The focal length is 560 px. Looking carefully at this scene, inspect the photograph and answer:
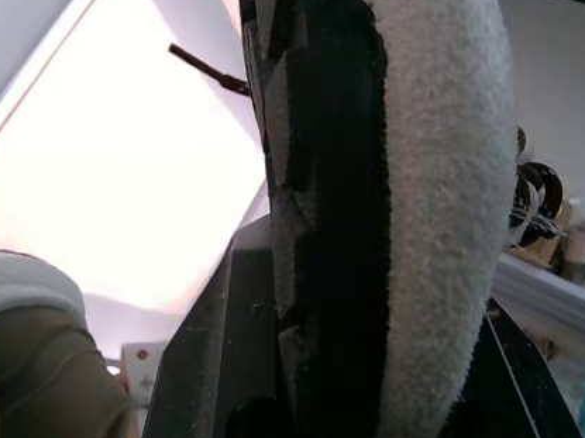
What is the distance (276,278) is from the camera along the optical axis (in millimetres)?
65

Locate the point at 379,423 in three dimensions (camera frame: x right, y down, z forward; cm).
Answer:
(0.9, 2.2, 6.2)

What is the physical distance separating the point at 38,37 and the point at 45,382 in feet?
3.31

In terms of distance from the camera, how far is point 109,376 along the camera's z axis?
0.21m

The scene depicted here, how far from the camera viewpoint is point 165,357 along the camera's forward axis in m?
0.07

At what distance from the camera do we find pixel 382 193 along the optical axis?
0.189ft

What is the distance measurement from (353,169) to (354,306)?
0.01 meters

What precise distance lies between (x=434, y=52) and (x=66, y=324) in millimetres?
200

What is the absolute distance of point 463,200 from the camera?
0.06 metres

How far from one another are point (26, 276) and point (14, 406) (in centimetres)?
5.3

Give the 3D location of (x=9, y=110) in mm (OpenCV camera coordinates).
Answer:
(-540, -207, 1030)

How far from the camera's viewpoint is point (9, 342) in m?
0.20

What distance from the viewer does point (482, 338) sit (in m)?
0.07

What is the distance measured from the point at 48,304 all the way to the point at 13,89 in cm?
94.8

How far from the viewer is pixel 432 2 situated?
0.06 meters

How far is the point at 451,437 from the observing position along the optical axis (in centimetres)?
6.4

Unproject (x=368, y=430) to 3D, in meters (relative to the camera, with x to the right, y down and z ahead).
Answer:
(0.008, 0.023, 0.062)
